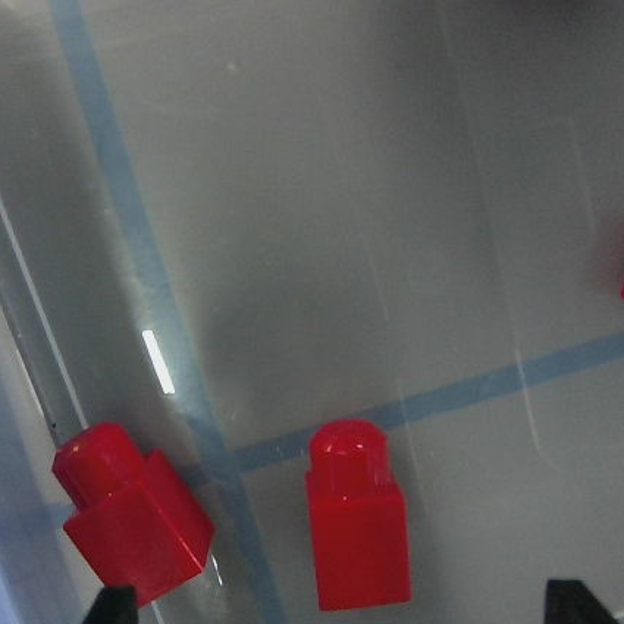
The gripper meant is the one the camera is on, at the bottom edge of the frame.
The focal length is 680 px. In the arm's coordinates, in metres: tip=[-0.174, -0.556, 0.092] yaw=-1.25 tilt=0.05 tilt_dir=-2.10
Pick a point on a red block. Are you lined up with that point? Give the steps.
Red block: pixel (357, 499)
Where the gripper would land: (319, 509)
Error right in the picture ≈ 0.012 m
Error up in the picture ≈ 0.002 m
Picture right, in the arm's axes = (cos(yaw), sin(yaw)) = (cos(-1.25), sin(-1.25)) = (0.315, -0.949)
Picture up, in the arm's axes = (-sin(yaw), cos(yaw)) = (0.949, 0.315)
Move = error right · picture right + error up · picture up = 0.012 · (0.315, -0.949) + 0.002 · (0.949, 0.315) = (0.006, -0.011) m
New position = tip + move = (-0.174, -0.556) + (0.006, -0.011) = (-0.168, -0.567) m
Length of the move = √(0.006² + (-0.011)²) = 0.013 m
Lined up (within 0.02 m)? 0.013 < 0.02, so yes
